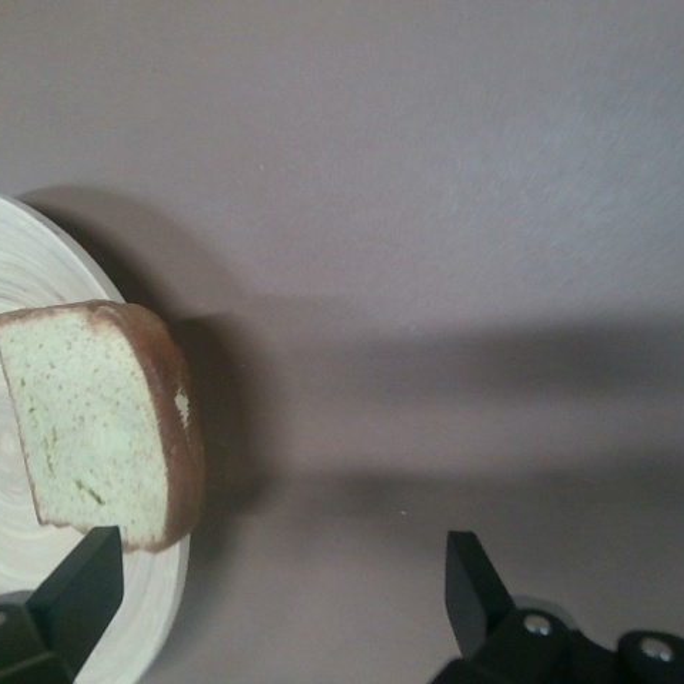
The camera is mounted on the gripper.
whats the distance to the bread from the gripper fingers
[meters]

around 0.11 m

